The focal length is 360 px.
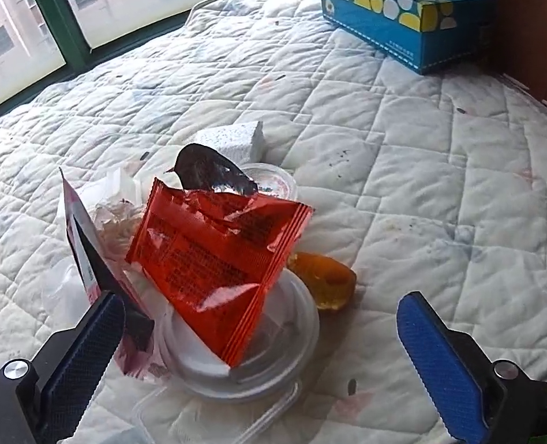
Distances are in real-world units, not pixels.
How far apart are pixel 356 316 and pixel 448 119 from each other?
214 mm

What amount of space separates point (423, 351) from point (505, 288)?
150mm

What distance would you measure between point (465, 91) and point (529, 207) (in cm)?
15.8

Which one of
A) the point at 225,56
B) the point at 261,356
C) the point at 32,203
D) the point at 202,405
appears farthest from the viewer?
the point at 225,56

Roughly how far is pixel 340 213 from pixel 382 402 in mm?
141

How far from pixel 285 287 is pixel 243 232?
43 mm

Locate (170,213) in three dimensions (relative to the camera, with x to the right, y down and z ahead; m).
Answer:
(-0.057, -0.004, 0.191)

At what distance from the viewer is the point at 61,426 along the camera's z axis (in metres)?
0.064

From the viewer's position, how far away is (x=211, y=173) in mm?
189

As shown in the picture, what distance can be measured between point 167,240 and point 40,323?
0.577 feet

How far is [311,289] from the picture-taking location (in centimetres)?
21.1

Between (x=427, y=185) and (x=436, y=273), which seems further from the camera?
(x=427, y=185)

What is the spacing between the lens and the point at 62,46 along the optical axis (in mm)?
536

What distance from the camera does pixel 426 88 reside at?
33.6 centimetres

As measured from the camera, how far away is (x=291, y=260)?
0.226 metres

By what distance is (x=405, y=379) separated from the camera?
0.181m

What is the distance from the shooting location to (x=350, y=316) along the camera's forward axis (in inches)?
8.50

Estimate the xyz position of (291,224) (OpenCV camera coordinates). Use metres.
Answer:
(0.008, 0.001, 0.164)

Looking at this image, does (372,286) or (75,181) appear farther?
(75,181)

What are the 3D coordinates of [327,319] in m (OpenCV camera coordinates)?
(0.034, 0.062, 0.217)

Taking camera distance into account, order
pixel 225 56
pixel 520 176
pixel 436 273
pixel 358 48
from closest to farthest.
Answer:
pixel 436 273 → pixel 520 176 → pixel 358 48 → pixel 225 56

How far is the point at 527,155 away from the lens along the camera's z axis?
0.257 m

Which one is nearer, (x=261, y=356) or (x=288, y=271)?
(x=261, y=356)
